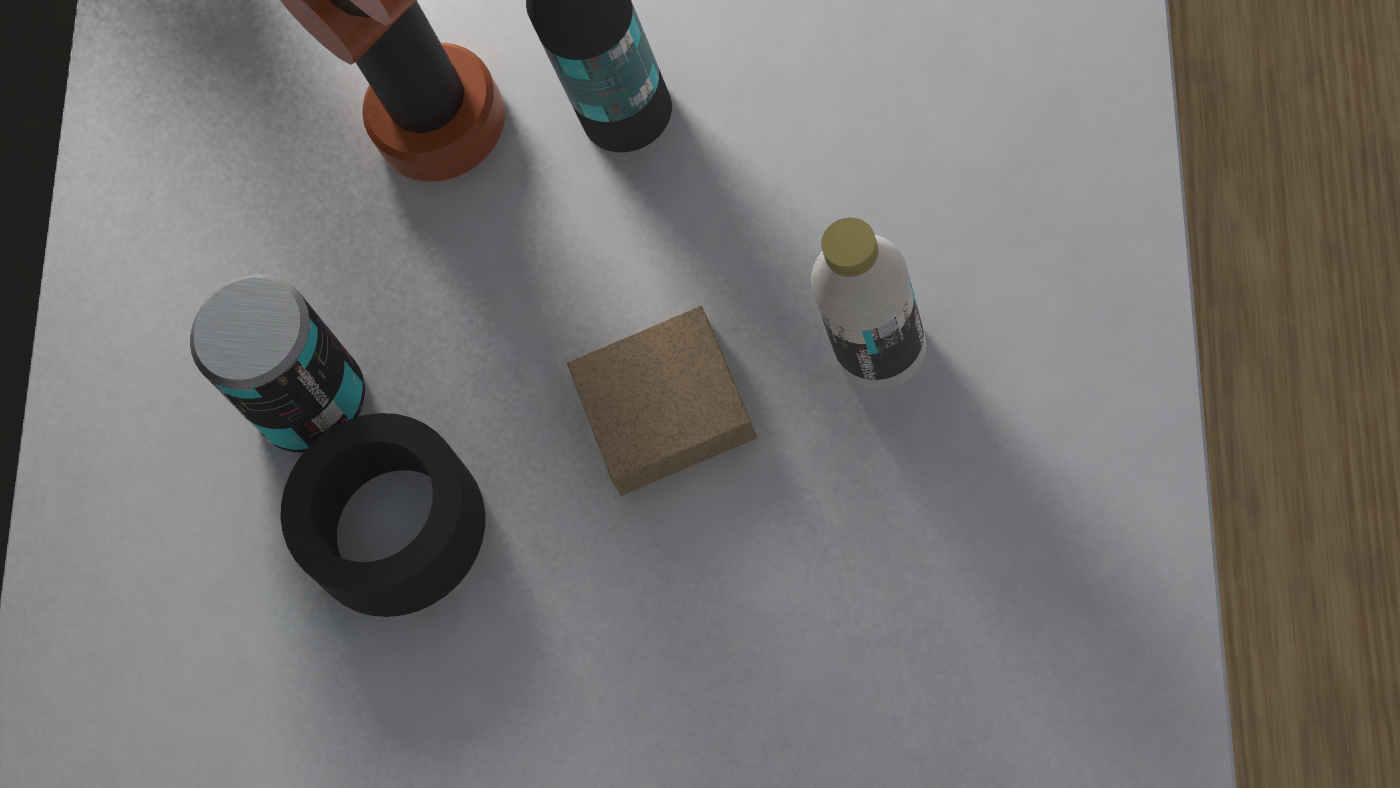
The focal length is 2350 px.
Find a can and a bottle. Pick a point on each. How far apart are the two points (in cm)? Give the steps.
Can: pixel (276, 361), depth: about 136.4 cm
Bottle: pixel (868, 306), depth: about 130.7 cm
Offset across the image: about 34.2 cm
Depth offset = 136.4 - 130.7 = 5.7 cm
Total distance = sqrt(offset across the image^2 + depth offset^2) = sqrt(34.2^2 + 5.7^2) = 34.7 cm
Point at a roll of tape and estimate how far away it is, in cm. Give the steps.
Position in the image: (352, 468)
Edge pixels: (312, 443), (455, 586)
Apparent span = sqrt((455 - 312)^2 + (586 - 443)^2) = 202 px
Real span: about 12.2 cm
Distance from the camera = focal length * real span / apparent span = 2350 * 12.2 / 202 = 141.9 cm
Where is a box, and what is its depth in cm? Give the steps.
Position in the image: (661, 401)
Edge pixels: (592, 429), (729, 371)
Apparent span = sqrt((729 - 592)^2 + (429 - 371)^2) = 149 px
Real span: about 8.9 cm
Distance from the camera = focal length * real span / apparent span = 2350 * 8.9 / 149 = 140.4 cm
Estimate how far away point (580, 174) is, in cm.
150.2
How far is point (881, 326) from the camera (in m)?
1.325
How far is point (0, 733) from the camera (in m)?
1.428
